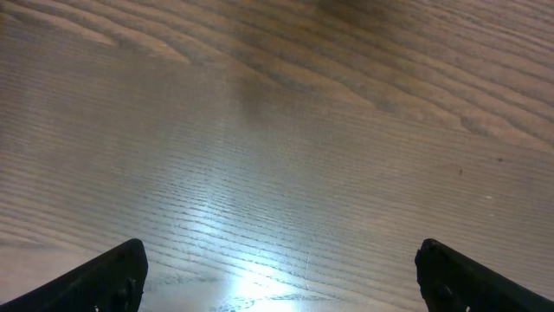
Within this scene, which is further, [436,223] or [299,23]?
[436,223]

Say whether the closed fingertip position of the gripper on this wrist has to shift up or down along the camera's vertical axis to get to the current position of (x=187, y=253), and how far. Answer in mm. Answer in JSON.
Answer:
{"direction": "down", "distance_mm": 54}

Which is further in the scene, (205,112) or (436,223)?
(436,223)

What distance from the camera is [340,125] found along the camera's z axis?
0.801 ft

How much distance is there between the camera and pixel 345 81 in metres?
0.239

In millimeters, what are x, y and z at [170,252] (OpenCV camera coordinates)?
(-99, 86, 253)

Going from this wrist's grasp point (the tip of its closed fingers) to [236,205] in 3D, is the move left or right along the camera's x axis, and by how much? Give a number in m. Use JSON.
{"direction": "left", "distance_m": 0.037}

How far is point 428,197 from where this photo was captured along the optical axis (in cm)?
25.6

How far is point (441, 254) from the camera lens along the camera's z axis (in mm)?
81

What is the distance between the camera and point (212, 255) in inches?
10.02

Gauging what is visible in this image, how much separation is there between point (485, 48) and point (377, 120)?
0.111 m

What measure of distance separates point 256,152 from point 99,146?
0.134 meters

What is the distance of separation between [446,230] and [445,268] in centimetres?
21.5

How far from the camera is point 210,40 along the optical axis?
0.231 meters

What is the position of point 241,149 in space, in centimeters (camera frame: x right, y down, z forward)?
(-3.3, -0.6, 24.3)

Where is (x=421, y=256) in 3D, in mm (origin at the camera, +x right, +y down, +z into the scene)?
(47, 33, 92)

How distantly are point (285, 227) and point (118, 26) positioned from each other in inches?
8.65

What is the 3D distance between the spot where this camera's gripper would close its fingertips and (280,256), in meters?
0.172

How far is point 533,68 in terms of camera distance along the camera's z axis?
244 mm

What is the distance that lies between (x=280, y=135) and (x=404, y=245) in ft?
0.508

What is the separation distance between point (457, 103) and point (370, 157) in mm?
90

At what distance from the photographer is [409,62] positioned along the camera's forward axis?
0.240 m

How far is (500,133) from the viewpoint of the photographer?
0.823 feet

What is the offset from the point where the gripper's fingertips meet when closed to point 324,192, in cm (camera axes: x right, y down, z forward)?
(4.1, -0.2, 15.6)
